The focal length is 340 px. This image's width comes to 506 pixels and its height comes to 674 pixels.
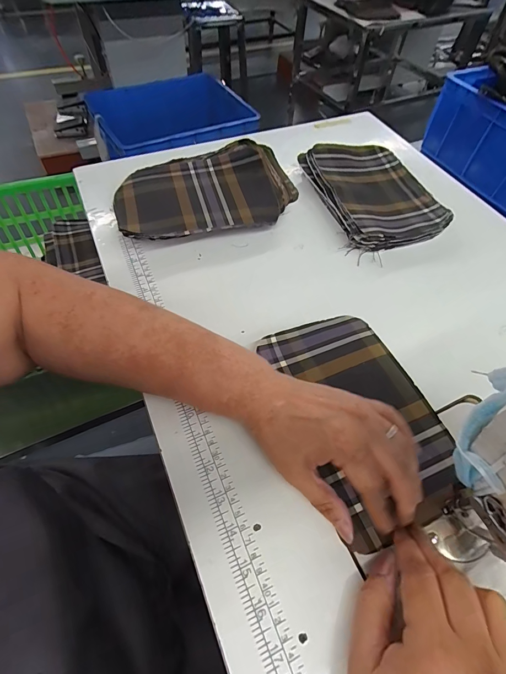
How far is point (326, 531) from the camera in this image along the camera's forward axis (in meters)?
0.26

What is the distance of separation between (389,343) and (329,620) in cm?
24.1

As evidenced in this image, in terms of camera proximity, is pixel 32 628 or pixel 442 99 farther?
pixel 442 99

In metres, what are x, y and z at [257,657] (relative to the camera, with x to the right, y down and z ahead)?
(0.003, 0.205, 0.217)

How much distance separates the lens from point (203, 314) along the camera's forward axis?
0.38 m

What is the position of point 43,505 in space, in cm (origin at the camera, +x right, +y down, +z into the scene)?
(-13.9, 11.1, 22.5)

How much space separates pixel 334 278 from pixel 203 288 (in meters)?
0.16

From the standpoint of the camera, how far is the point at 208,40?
82.41 inches

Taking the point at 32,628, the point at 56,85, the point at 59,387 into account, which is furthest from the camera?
the point at 56,85

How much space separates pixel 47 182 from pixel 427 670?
0.82 meters

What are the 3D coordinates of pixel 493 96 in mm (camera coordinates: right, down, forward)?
(613, -613, 865)

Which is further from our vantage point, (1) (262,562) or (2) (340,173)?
(2) (340,173)

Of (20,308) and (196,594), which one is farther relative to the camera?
(196,594)

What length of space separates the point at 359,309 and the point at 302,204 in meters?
0.19

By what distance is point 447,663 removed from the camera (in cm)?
17.0

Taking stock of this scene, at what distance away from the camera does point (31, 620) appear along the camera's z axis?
0.588 ft

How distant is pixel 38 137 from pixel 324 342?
2022mm

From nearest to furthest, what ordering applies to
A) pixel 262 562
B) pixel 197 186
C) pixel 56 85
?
pixel 262 562
pixel 197 186
pixel 56 85

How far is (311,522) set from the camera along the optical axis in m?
0.26

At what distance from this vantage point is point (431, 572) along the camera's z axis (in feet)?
0.69

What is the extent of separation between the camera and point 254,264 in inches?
16.07

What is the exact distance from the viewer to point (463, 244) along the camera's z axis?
432mm

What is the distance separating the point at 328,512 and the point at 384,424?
7.7 centimetres
